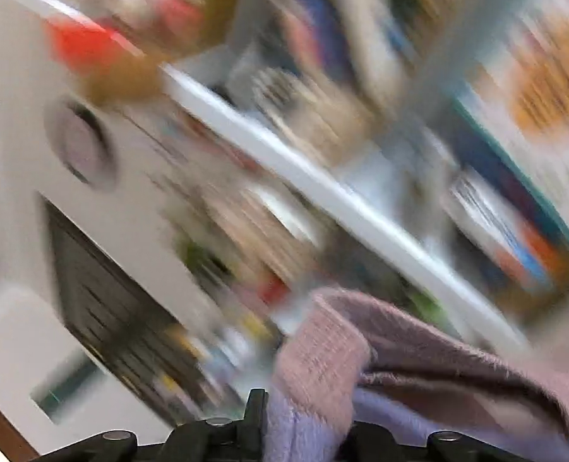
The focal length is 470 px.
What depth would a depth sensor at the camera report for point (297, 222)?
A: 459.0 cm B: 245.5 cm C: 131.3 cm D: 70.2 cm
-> D: 70.2 cm
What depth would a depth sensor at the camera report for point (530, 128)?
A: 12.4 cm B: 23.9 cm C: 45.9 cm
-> C: 45.9 cm
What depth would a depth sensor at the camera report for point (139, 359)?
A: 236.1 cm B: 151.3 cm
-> A: 236.1 cm
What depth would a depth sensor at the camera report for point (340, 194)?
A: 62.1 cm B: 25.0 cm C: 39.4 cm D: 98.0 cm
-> A: 62.1 cm
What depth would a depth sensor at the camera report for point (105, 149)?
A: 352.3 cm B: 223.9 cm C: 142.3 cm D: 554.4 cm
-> C: 142.3 cm
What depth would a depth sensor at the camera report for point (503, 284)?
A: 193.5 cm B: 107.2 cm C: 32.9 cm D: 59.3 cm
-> D: 59.3 cm
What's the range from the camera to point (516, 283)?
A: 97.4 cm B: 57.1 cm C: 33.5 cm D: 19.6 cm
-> B: 57.1 cm
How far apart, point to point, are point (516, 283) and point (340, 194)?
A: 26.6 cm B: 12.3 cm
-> A: 26.6 cm
